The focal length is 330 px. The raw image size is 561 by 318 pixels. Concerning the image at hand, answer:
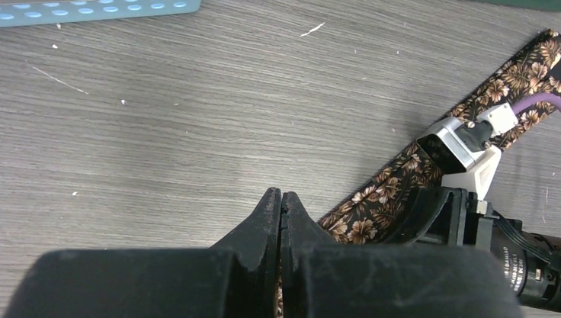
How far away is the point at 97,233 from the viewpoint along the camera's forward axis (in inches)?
9.28

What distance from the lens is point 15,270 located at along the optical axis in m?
0.223

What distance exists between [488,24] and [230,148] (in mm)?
283

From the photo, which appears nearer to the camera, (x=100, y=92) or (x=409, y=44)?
(x=100, y=92)

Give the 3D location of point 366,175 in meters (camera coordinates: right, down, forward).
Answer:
(0.076, 0.014, 0.291)

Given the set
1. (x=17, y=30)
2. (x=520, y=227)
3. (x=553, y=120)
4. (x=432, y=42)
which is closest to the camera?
(x=17, y=30)

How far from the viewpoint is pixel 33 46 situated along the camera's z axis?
0.221 metres

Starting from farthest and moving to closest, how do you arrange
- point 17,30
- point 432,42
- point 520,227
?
point 432,42 > point 520,227 > point 17,30

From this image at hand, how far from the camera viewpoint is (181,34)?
0.246 meters

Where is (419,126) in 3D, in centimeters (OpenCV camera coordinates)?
(13.0, -3.0, 30.4)

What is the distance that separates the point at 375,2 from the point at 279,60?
10.5 cm

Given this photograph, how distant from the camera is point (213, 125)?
254 millimetres

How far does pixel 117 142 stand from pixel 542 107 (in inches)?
15.49

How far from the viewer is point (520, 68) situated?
321 mm

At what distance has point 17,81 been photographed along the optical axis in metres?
0.219

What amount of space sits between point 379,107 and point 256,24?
12.8cm

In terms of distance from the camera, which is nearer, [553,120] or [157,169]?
[157,169]

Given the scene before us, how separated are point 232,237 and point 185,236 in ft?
0.575

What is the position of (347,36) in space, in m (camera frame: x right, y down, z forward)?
(0.057, -0.105, 0.281)

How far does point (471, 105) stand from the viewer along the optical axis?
0.312 m

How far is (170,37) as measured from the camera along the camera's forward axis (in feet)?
0.799

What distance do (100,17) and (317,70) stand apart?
0.163m

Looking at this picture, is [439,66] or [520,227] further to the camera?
[439,66]
